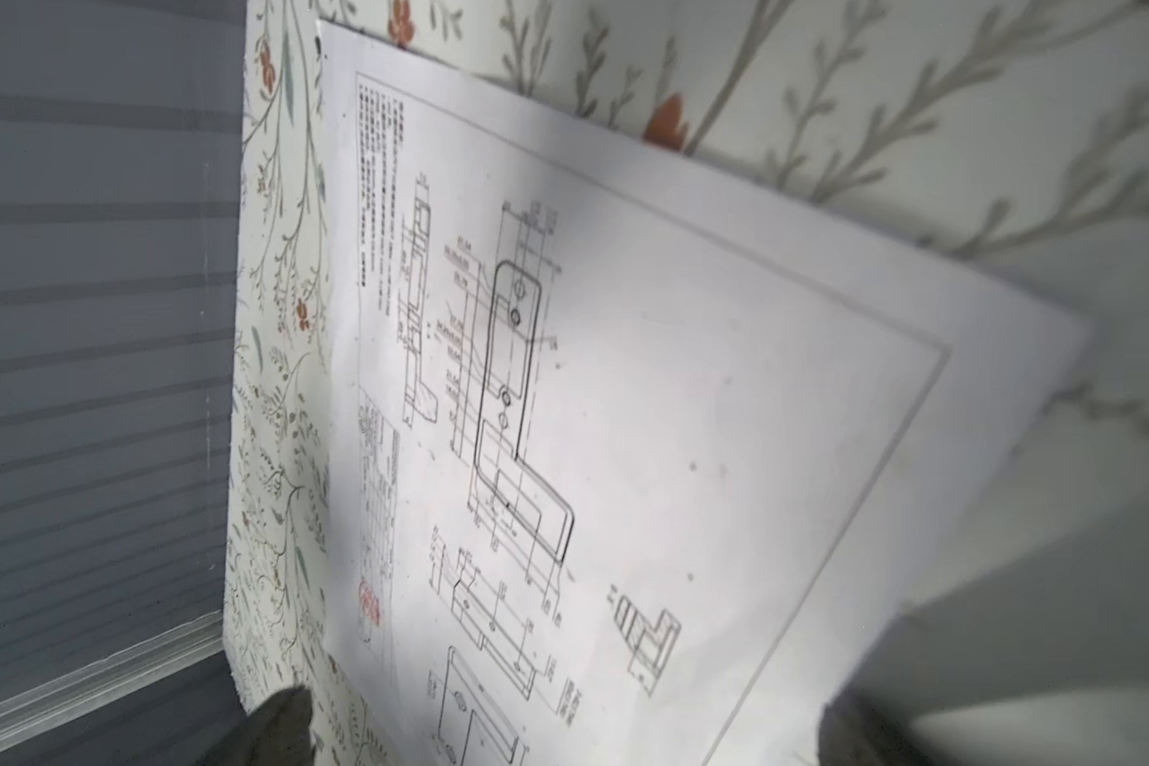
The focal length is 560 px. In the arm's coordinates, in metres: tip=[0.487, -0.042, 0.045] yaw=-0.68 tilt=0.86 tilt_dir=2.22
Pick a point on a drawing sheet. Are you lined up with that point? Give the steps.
Drawing sheet: pixel (681, 409)
Spot straight below the gripper: (683, 631)
Error right in the picture ≈ -0.002 m
Error up in the picture ≈ 0.044 m
Picture right, in the arm's axes = (cos(yaw), sin(yaw)) = (cos(-0.68), sin(-0.68)) = (0.778, -0.629)
Picture up, in the arm's axes = (-sin(yaw), cos(yaw)) = (0.629, 0.778)
Move = error right × picture right + error up × picture up = -0.002 × (0.778, -0.629) + 0.044 × (0.629, 0.778) = (0.026, 0.035) m
Goal = tip + move = (0.487, -0.042) + (0.026, 0.035) = (0.513, -0.007) m
Distance to move = √(0.026² + 0.035²) = 0.044 m
Lined up (within 0.02 m)? 0.044 ≥ 0.02, so no
